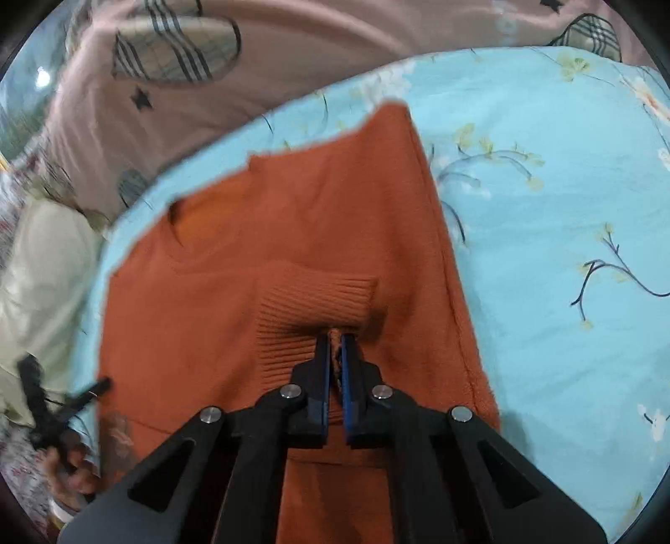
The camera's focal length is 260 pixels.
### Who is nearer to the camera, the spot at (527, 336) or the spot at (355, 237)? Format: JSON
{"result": "spot at (527, 336)"}

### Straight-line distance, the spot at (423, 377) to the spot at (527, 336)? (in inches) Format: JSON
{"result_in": 2.1}

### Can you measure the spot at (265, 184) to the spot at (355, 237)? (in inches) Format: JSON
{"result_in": 5.0}

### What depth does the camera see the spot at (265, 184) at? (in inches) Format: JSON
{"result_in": 8.6}

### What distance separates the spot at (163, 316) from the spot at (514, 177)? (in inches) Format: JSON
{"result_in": 12.4}

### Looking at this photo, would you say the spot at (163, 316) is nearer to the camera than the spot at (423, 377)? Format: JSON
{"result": false}

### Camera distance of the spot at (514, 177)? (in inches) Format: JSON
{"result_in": 4.6}

